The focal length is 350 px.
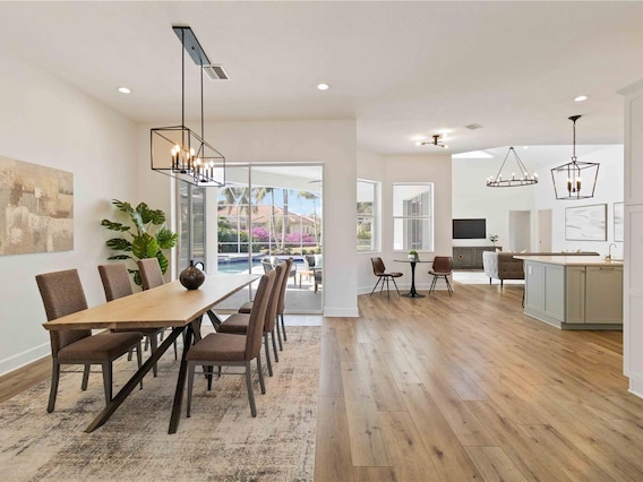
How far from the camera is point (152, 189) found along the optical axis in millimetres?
5445

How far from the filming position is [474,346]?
3.92 meters

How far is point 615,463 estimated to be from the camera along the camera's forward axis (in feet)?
6.37

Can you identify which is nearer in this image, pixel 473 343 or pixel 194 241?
pixel 473 343

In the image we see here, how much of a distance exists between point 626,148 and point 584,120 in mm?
3153

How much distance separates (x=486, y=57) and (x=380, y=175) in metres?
4.44

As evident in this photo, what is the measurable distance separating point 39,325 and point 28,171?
1.55 meters

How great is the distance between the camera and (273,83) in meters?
3.98

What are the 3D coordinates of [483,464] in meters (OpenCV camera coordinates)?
(0.88, 1.21, 1.92)

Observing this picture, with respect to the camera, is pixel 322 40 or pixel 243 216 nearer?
pixel 322 40

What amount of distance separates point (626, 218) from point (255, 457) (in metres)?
3.22

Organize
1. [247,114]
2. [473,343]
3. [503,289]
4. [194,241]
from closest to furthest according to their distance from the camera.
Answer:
[473,343] → [247,114] → [194,241] → [503,289]

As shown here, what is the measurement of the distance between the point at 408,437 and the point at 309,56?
3.27 meters

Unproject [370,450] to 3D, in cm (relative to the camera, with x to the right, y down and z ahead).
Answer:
(28, 121, 204)

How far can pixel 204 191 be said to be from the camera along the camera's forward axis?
6.21m

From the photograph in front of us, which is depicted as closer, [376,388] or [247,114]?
[376,388]

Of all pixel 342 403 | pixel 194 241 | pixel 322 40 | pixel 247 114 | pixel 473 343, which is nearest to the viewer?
pixel 342 403

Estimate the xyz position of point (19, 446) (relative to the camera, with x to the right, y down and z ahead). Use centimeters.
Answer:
(-175, 119, 204)

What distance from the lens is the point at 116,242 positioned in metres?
4.67

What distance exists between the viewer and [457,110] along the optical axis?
4.96 metres

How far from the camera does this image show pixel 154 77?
3.84 meters

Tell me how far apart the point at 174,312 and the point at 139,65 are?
2737mm

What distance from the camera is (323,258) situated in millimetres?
5305
